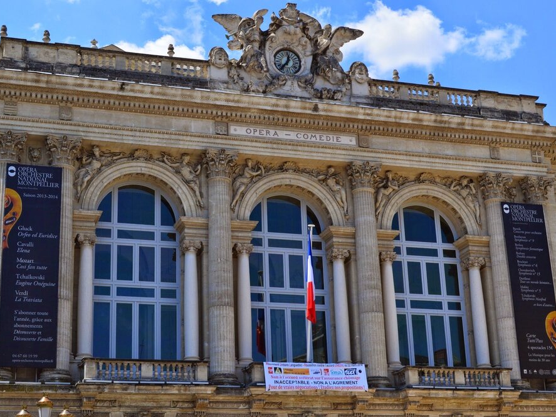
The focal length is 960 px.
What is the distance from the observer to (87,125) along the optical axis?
91.1 ft

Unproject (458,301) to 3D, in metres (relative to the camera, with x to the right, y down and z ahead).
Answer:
(5.84, 3.00, 31.26)

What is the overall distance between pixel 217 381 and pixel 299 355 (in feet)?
10.9

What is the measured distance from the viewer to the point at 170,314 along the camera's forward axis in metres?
28.2

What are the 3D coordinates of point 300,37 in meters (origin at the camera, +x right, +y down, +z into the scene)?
(0.73, -5.51, 31.00)

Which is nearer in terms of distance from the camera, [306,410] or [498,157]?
[306,410]

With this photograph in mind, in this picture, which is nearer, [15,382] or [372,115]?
[15,382]

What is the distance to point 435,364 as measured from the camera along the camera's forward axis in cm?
3015

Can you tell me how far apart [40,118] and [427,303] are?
1334 cm

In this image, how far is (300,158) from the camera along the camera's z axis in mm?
29701

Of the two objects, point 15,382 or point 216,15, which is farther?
point 216,15

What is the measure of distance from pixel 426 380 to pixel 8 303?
472 inches

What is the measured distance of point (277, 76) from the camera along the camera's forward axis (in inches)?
1198

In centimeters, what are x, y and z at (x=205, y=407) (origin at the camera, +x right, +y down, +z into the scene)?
(-196, 537, 2593)

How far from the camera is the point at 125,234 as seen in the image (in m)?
28.6

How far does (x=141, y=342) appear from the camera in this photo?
2759 centimetres

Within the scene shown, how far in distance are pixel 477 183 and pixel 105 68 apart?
12.6 metres

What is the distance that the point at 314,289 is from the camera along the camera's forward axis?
97.6ft

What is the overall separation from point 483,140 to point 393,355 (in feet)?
26.1

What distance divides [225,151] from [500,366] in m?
10.8

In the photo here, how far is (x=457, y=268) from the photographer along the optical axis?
31.6 metres
